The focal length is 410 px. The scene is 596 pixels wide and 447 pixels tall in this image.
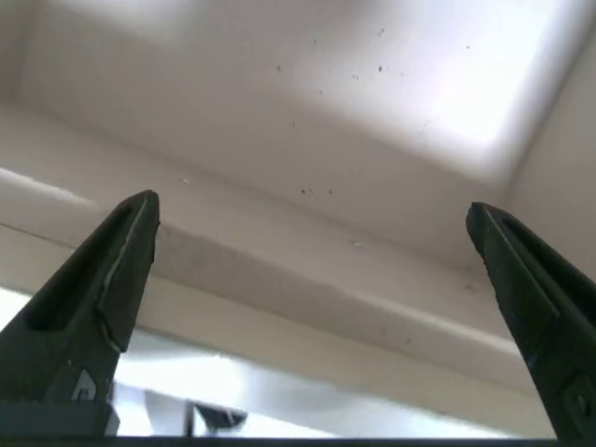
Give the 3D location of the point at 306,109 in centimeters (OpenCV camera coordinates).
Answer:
(0.5, -7.7, 27.3)

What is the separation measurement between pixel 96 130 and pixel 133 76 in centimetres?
4.2

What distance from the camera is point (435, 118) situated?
0.285 m

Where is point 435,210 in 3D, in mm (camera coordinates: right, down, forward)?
(100, -10, 299)

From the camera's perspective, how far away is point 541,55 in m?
0.280

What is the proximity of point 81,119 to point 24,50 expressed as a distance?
0.157 feet

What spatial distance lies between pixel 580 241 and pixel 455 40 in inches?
5.91

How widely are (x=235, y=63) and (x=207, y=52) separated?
0.73 inches

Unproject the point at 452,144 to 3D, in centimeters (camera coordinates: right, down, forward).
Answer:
(10.9, -5.6, 29.0)

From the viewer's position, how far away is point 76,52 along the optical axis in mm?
242

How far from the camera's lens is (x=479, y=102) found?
0.936 feet

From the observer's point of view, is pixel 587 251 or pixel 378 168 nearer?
pixel 587 251

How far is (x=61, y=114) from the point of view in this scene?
9.74 inches

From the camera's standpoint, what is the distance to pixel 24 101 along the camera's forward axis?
24.1cm

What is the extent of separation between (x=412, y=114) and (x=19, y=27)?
0.810 ft

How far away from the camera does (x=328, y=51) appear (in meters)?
0.266

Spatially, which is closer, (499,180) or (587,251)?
(587,251)

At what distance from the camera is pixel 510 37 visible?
0.905 ft

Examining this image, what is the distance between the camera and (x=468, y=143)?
0.292 meters

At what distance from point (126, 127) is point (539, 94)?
28.3 cm
